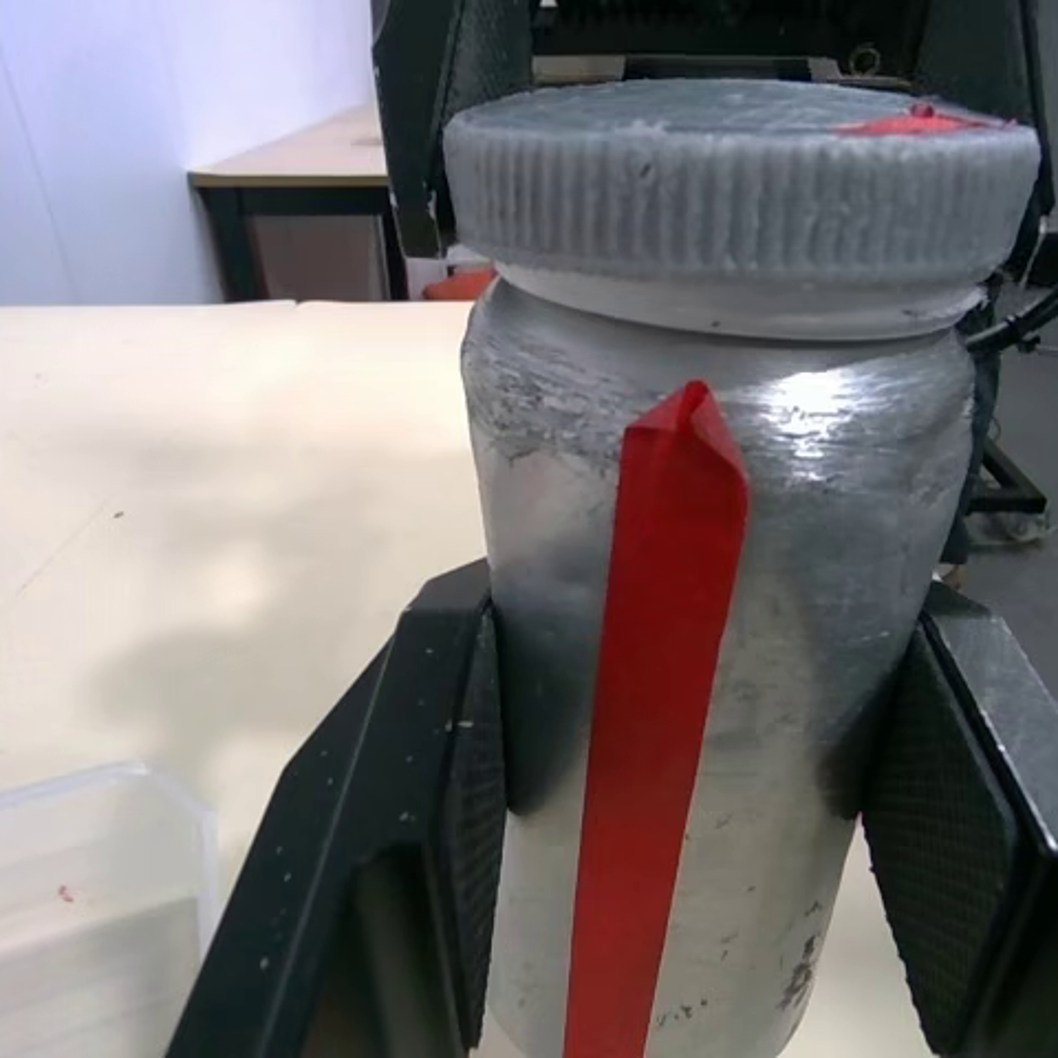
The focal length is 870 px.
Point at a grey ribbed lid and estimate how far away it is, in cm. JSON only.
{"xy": [638, 177], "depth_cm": 5.6}
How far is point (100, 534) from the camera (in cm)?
40.0
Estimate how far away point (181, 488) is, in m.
0.433
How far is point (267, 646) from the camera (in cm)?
33.0
